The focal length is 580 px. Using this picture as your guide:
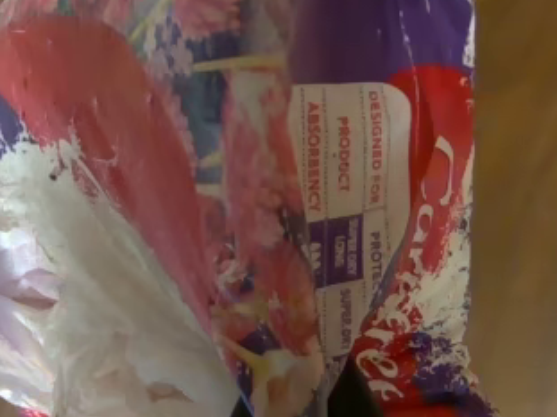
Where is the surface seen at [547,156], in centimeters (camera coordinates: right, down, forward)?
(8.7, -1.7, 18.5)

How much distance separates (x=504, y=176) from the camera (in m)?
0.191

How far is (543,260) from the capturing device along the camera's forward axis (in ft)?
0.618

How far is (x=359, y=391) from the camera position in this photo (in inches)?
3.12

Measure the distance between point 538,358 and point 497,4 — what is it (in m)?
0.119

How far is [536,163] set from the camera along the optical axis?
187mm

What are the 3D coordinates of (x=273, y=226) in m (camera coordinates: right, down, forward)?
(-0.001, 0.002, 0.074)

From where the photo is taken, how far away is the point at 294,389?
76 millimetres

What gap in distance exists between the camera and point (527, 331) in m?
0.193

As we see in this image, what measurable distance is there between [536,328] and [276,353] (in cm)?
14.6

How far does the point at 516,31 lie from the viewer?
186mm

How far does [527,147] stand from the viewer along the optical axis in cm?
18.8

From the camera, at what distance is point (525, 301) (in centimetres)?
19.2

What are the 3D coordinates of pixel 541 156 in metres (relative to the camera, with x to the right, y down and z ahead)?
(0.086, -0.017, 0.186)
